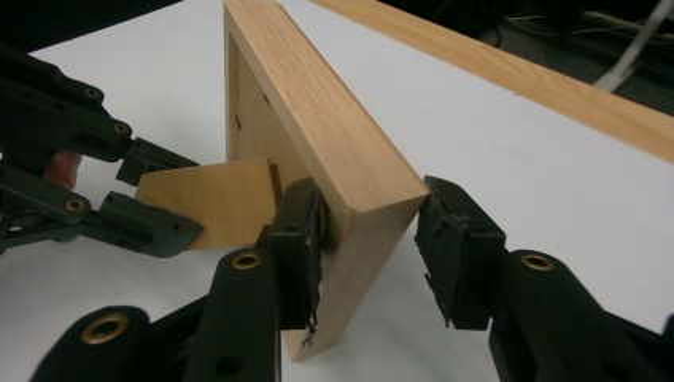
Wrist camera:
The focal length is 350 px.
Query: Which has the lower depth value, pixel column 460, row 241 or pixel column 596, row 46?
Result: pixel column 460, row 241
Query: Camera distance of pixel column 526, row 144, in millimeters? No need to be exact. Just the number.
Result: 269
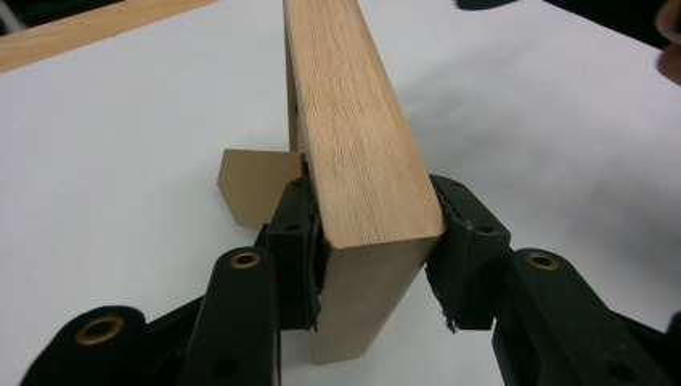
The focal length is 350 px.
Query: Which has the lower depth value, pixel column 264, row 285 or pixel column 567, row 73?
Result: pixel column 264, row 285
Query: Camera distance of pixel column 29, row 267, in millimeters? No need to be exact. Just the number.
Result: 184
